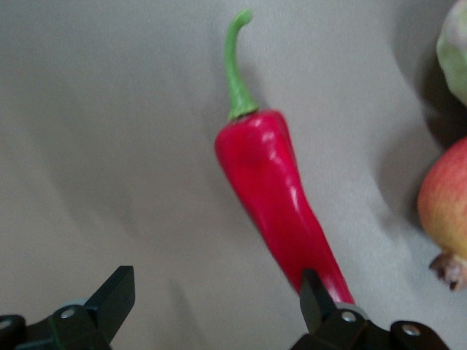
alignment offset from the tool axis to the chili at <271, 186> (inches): right by 1.1; up by 2.3
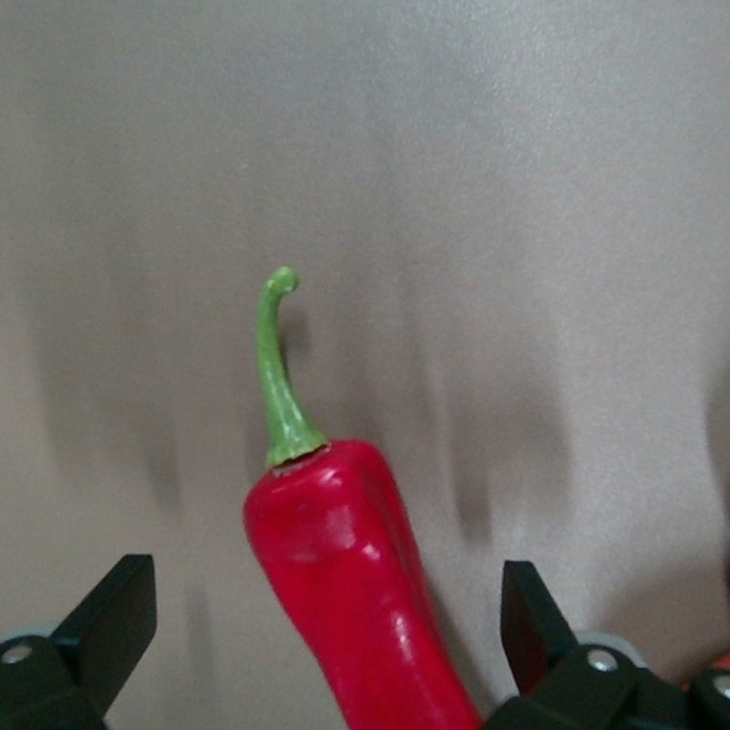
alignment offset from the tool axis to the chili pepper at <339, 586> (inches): right by 0.2; up by 0.5
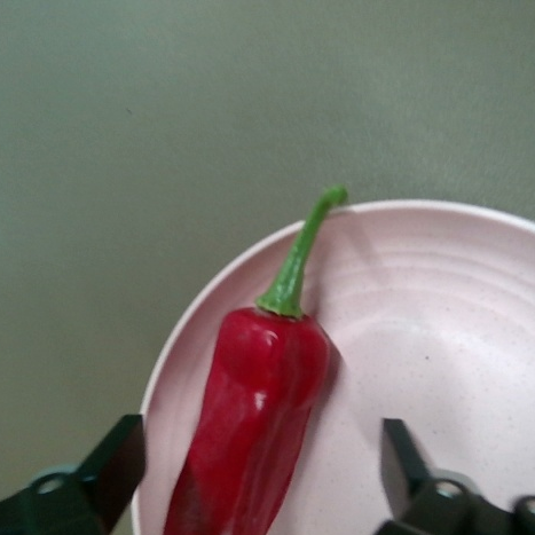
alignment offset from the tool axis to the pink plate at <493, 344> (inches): right by 3.1; up by 1.6
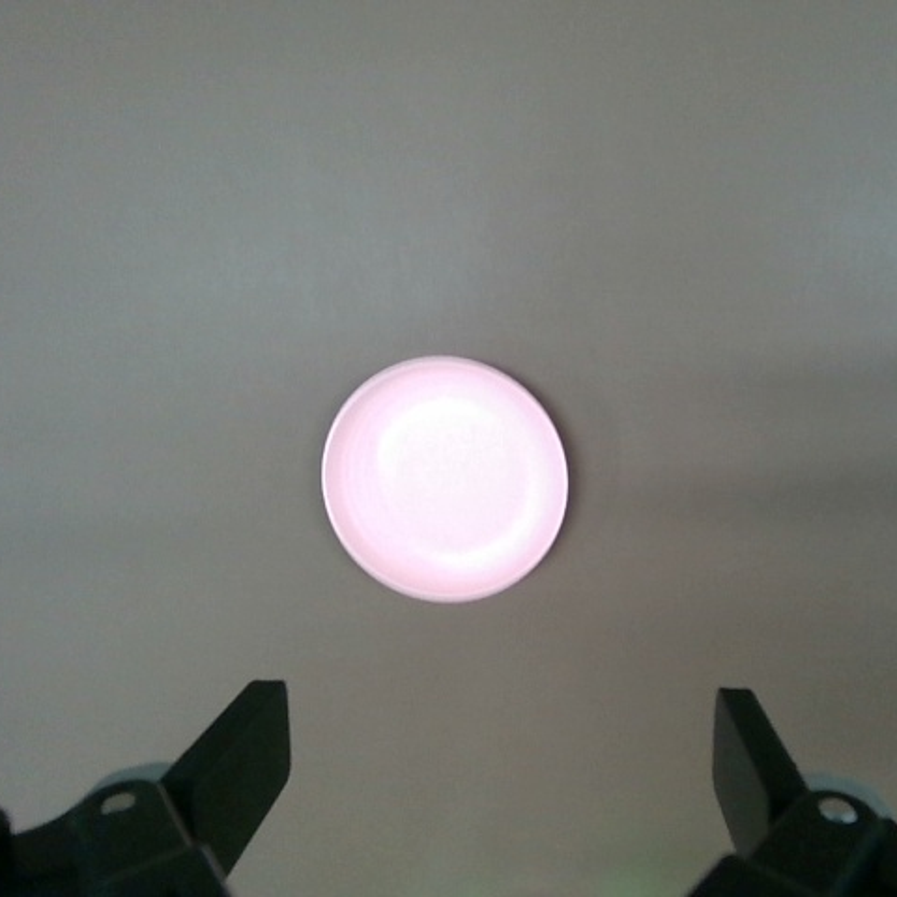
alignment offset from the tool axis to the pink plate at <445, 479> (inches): left by 2.9; up by 0.2
